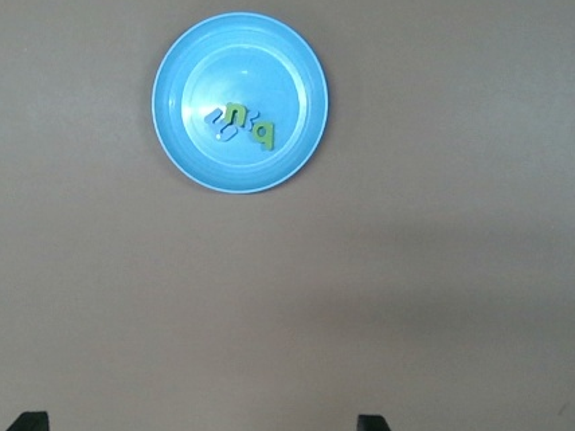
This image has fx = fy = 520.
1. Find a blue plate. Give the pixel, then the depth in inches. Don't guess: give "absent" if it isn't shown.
(204, 65), 23.7 inches
